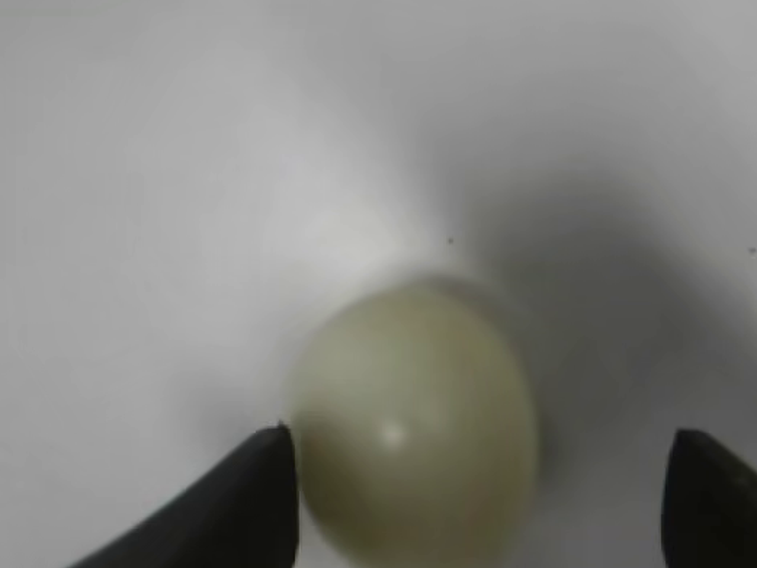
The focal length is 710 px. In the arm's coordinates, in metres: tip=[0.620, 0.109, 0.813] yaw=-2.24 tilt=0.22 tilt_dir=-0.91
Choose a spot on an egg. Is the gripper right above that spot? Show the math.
Egg: at (414, 442)
Spot straight below the gripper: (475, 464)
Gap right in the picture ≈ -0.012 m
Gap up in the picture ≈ 0.005 m
Picture right, in the arm's axes = (cos(yaw), sin(yaw)) = (cos(-2.24), sin(-2.24)) = (-0.620, -0.784)
Picture up, in the arm's axes = (-sin(yaw), cos(yaw)) = (0.784, -0.620)
Move = gap right × picture right + gap up × picture up = -0.012 × (-0.620, -0.784) + 0.005 × (0.784, -0.620) = (0.011, 0.006) m
Target = tip + move = (0.620, 0.109) + (0.011, 0.006) = (0.631, 0.115) m
Length of the move = √(0.011² + 0.006²) = 0.013 m
Lined up (within 0.02 m)? 0.013 < 0.02, so yes
